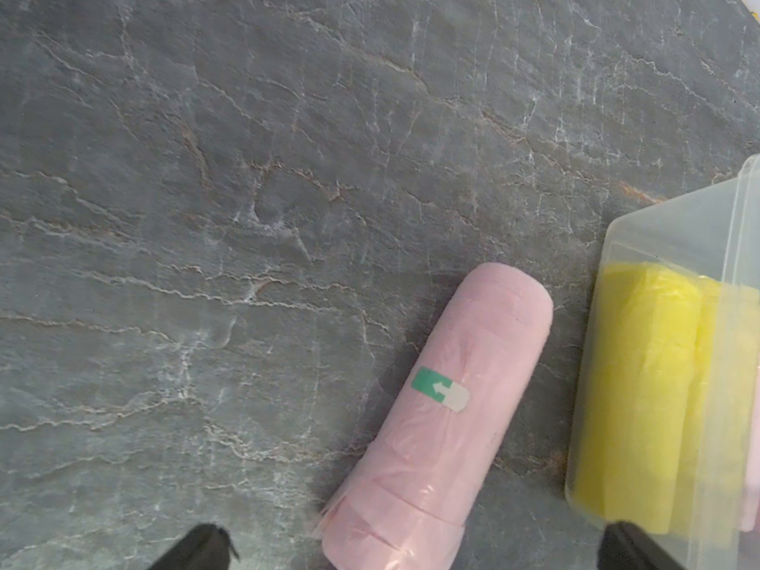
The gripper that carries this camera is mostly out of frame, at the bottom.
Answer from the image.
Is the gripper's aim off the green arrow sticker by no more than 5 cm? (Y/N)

Y

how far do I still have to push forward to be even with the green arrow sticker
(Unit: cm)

~8.4 cm

